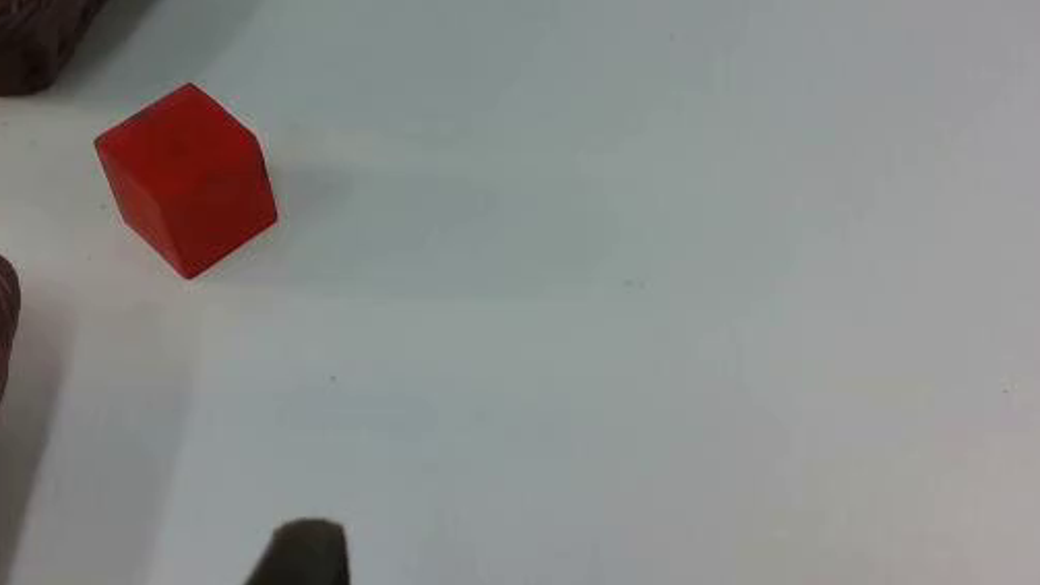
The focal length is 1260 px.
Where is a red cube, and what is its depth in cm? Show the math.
Position in the image: (182, 164)
Endpoints: (147, 107), (233, 251)
Size in the image = √((233 - 147)² + (251 - 107)²) = 168 px
Real size ≈ 6.7 cm
Distance = focal length · real size / size in the image = 1260 · 6.7 / 168 = 50.2 cm
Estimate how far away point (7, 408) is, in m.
0.48
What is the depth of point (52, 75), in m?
0.59
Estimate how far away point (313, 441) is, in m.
0.46
